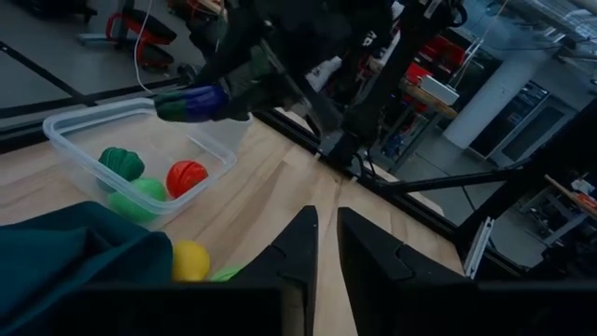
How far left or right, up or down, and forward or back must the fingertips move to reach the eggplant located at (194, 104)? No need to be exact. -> It needs 0.11 metres to the left, 0.02 metres up and 0.18 metres forward.
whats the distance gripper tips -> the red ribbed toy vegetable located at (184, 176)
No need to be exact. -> 0.32 metres away.
